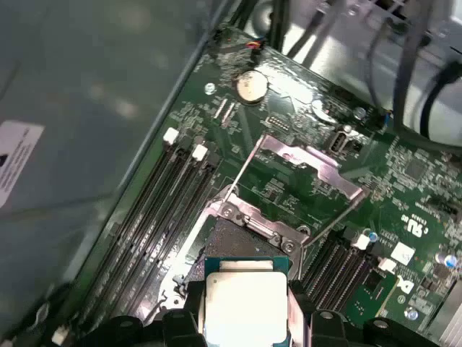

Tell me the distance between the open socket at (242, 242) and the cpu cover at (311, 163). ~7.1 cm
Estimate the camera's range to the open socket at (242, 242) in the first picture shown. ~19.1 cm
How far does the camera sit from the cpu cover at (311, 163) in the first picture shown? ~19.3 cm
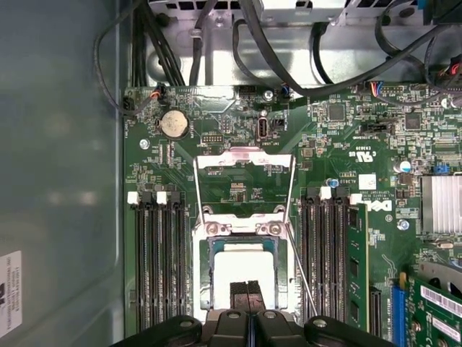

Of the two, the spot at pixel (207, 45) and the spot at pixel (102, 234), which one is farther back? the spot at pixel (207, 45)
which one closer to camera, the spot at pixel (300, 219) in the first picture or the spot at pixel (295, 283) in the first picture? the spot at pixel (295, 283) in the first picture
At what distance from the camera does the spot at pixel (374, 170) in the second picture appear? ~21.6 cm
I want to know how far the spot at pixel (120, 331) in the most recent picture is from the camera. ~21.4 cm
